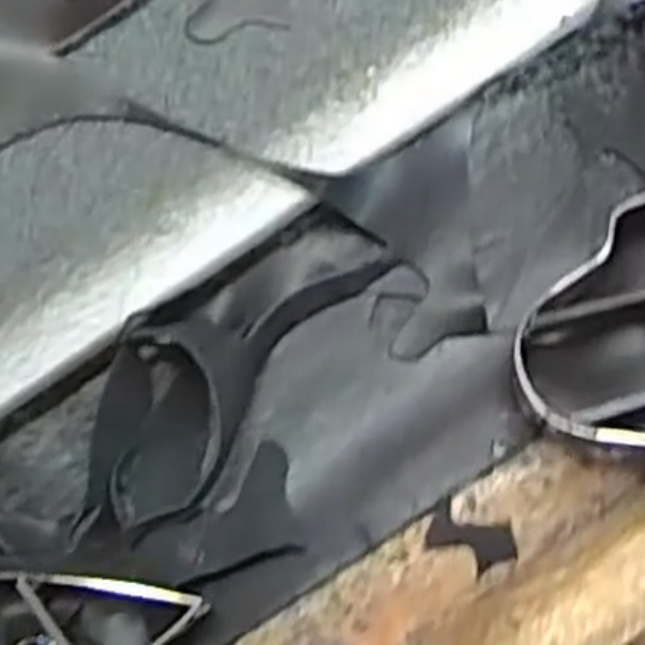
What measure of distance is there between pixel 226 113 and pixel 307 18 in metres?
0.06

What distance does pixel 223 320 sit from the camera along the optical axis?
49.9 centimetres

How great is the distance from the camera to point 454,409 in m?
0.51

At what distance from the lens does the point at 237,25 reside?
1.626ft

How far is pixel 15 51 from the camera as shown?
48.3 cm

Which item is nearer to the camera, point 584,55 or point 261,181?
point 261,181

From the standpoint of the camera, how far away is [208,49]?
49.4 centimetres

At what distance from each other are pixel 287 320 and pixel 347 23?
0.440ft

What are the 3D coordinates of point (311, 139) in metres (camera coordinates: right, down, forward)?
(-0.005, -0.080, 0.492)

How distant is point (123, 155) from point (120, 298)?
6.3 centimetres

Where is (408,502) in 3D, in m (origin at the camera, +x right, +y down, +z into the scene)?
(0.038, 0.081, 0.494)

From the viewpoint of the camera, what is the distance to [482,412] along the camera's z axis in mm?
504

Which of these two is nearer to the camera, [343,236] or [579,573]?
[579,573]

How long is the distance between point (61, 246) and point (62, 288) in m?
0.02

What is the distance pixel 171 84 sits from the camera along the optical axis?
1.609ft

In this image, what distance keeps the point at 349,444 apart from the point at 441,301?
0.08 metres

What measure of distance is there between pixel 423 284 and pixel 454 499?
0.329ft

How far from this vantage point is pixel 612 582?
1.526 feet

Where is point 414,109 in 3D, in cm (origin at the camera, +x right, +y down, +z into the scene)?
(4.0, -9.4, 49.9)

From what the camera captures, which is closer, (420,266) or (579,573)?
(579,573)

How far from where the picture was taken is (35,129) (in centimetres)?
48.4
